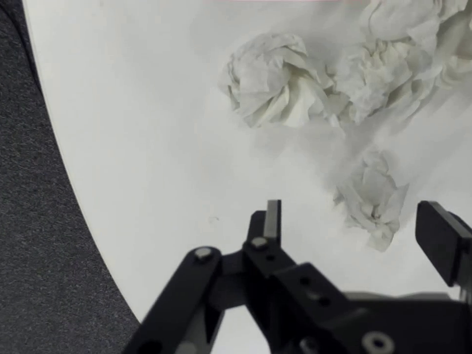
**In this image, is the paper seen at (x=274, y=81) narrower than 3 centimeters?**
No

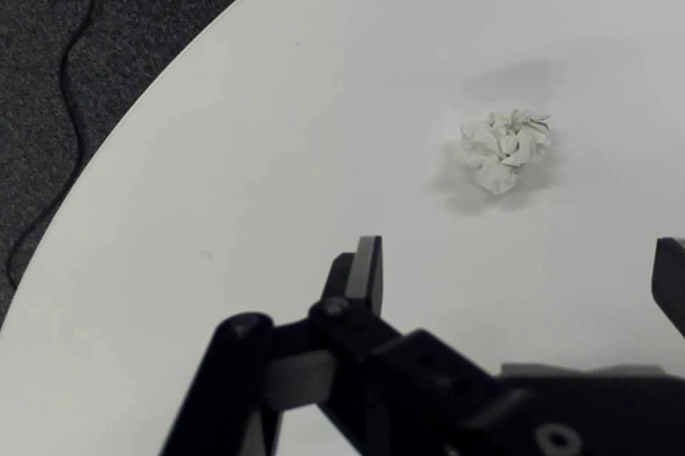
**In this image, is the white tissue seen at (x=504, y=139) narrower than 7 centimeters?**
Yes

